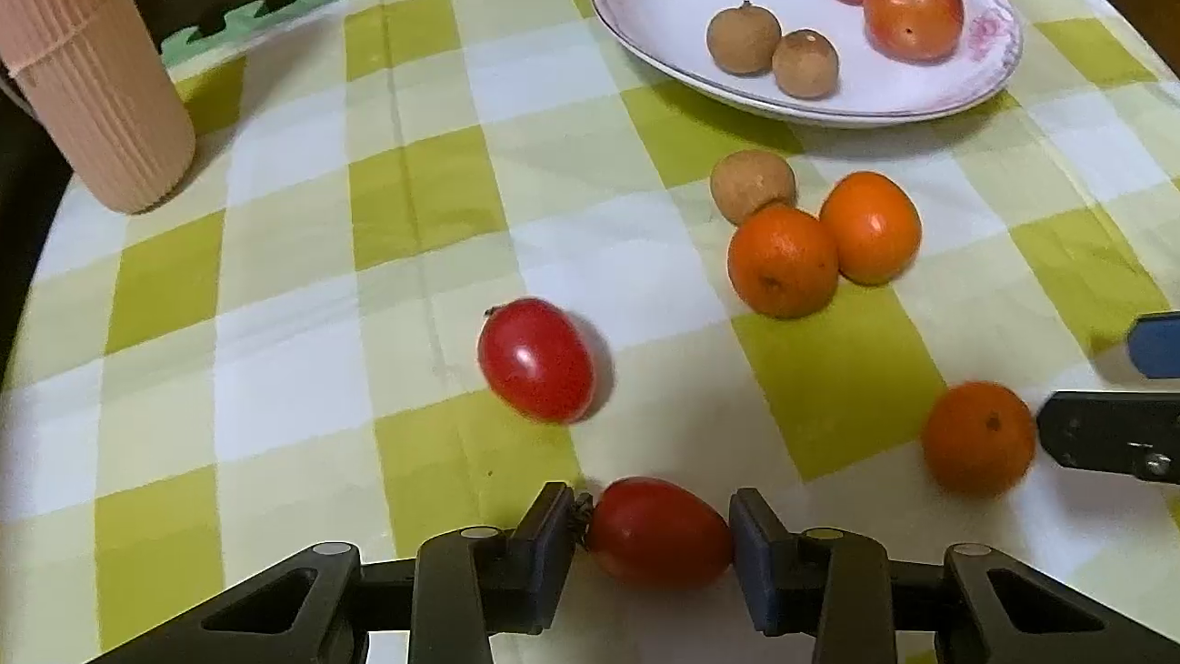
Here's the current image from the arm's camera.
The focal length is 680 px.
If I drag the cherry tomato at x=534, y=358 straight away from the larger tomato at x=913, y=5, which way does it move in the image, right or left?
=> left
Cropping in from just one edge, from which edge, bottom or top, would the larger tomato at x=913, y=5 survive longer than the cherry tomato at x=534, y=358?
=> bottom
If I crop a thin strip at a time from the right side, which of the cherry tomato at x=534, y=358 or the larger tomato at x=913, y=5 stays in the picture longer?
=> the cherry tomato
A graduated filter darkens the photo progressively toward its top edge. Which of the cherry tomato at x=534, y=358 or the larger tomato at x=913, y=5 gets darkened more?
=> the larger tomato
